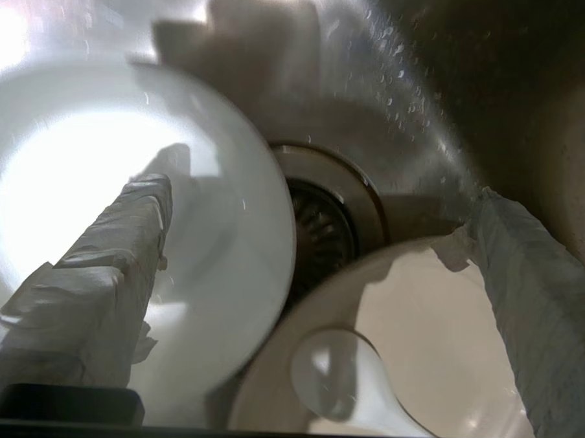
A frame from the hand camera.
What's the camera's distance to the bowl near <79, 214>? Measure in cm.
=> 17.0 centimetres
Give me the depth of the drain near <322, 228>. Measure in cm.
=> 20.6 centimetres
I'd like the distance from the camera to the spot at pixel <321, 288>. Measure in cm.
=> 20.2 centimetres
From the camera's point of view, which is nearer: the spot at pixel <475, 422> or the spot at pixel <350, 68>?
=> The spot at pixel <350, 68>
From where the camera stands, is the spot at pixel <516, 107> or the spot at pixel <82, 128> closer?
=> The spot at pixel <82, 128>
